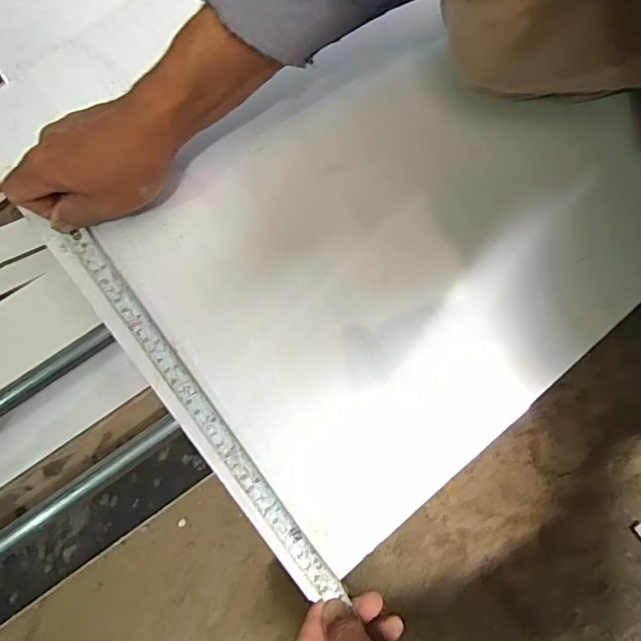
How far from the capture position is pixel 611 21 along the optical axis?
27.9cm

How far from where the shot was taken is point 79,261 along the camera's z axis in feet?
1.349

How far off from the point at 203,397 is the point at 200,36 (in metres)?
0.253

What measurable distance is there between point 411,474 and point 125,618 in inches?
12.83

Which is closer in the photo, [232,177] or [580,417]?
[232,177]

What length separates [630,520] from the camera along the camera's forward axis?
0.474 m

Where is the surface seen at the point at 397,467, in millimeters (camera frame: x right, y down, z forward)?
(59, 109, 377)

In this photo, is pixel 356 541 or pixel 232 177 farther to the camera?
pixel 232 177

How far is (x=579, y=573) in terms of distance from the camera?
1.556ft

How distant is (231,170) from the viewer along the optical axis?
16.35 inches

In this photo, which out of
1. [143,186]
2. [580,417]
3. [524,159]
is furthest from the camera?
[580,417]

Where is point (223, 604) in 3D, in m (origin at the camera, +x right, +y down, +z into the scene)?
(-0.088, 0.265, 0.503)

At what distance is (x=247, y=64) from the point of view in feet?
1.024

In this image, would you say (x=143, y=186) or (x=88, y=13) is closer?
(x=143, y=186)

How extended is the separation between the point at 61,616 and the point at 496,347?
47.7 cm

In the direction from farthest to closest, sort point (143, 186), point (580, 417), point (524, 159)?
point (580, 417)
point (524, 159)
point (143, 186)

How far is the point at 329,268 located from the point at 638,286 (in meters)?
0.254

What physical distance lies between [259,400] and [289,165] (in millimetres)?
195

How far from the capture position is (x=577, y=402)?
48.1 centimetres

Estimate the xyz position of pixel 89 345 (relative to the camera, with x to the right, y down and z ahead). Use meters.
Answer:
(-0.188, 0.018, 0.431)

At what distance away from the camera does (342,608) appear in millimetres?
367

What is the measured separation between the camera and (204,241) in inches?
16.16

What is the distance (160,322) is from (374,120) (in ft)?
0.808
